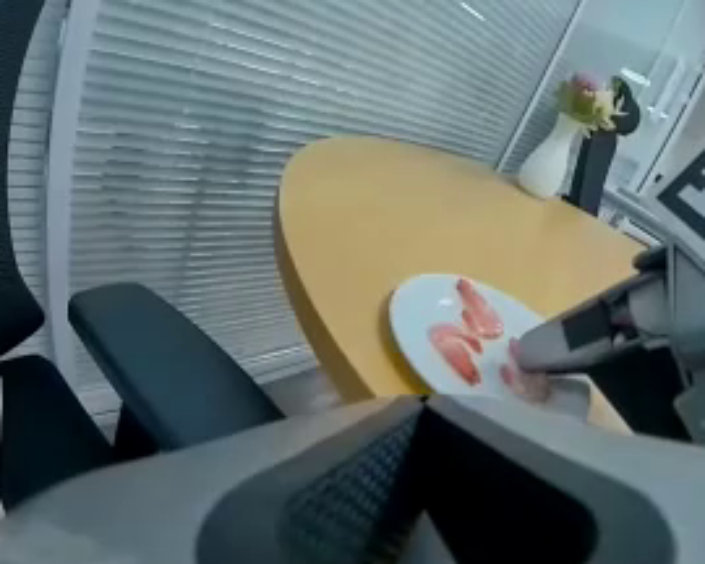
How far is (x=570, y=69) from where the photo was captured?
981 mm

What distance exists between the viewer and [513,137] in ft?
3.466

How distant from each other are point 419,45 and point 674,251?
2.243 ft

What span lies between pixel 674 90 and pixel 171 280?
119.14 inches

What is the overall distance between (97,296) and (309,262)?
0.197 m

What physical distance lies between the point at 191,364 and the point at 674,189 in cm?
34.6

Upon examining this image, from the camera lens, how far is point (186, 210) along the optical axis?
652 millimetres

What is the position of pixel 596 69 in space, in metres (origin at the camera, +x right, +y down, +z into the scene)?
(0.852, -0.718, 1.073)

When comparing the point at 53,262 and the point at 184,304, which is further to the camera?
the point at 184,304

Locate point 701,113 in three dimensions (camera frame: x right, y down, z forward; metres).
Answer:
(3.546, -1.558, 2.827)

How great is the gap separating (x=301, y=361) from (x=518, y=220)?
812mm

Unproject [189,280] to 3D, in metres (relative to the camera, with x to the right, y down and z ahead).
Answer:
(-0.317, 0.004, 0.761)

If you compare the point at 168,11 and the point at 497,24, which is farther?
the point at 497,24

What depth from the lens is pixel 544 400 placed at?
0.774ft

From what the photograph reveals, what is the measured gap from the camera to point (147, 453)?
1.344ft

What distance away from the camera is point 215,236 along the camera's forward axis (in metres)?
0.727

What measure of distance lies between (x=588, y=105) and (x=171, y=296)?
0.929 m

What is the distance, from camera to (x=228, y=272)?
80.8 centimetres

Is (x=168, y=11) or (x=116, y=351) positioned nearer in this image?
(x=116, y=351)

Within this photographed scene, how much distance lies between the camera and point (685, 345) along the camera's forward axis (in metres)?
0.143

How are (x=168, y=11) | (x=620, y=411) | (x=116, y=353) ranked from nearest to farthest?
(x=620, y=411) → (x=116, y=353) → (x=168, y=11)

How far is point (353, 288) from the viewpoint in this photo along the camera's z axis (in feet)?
0.929

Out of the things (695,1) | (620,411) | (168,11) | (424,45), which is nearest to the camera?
(620,411)
